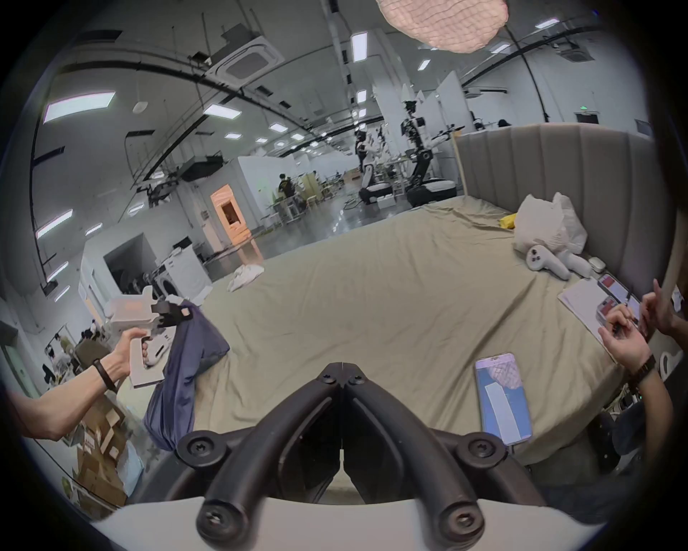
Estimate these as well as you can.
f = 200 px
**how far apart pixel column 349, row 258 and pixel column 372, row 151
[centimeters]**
369.9 centimeters

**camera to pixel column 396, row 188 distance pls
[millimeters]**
4007 millimeters

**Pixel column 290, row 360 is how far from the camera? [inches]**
18.1 inches

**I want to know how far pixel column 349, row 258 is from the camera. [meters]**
0.848 meters

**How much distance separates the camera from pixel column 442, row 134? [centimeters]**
197.1 centimeters

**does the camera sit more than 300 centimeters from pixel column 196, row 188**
Yes

